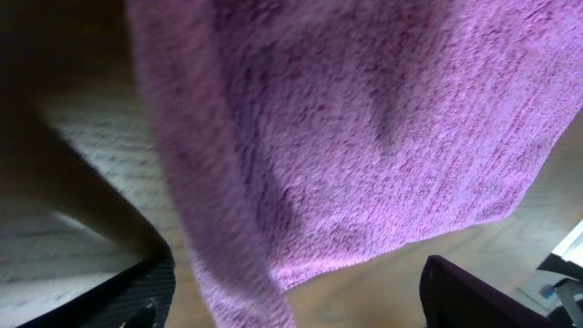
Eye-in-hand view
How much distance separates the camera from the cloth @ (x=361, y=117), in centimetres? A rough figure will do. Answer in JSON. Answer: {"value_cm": 10}
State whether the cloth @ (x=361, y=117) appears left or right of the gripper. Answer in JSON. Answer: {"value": "right"}
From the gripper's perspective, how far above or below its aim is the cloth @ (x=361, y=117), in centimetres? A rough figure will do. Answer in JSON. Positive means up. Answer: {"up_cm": 4}
